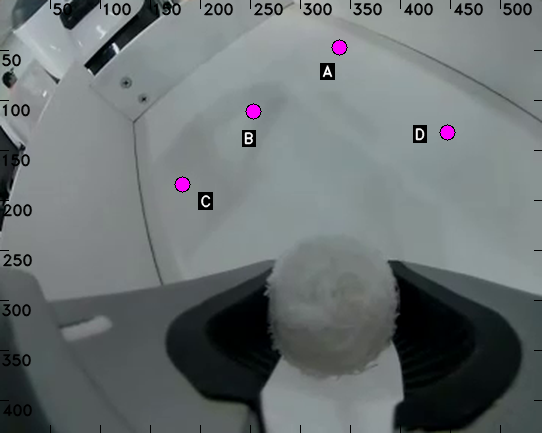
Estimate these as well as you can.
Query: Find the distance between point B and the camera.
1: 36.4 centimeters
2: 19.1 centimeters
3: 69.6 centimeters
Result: 2
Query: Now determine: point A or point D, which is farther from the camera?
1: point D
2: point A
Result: 2
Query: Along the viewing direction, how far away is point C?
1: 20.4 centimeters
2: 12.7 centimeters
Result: 1
